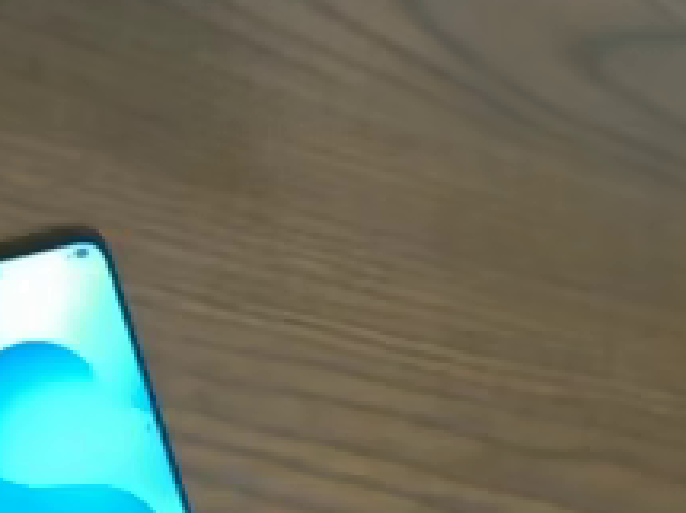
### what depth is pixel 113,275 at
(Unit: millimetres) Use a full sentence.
Measured from the camera, pixel 113,275 is 345 millimetres away.

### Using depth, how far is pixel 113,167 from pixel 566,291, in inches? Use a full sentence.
The distance of pixel 113,167 from pixel 566,291 is about 8.3 inches.

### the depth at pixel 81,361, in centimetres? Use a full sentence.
The estimated depth of pixel 81,361 from the camera is 33.4 centimetres.

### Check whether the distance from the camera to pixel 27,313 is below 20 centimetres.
No.

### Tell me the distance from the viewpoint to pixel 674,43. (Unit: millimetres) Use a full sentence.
Along the camera's viewing axis, pixel 674,43 is 535 millimetres out.

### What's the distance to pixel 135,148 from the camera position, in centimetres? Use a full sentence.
Pixel 135,148 appears at a camera distance of 36.8 centimetres.

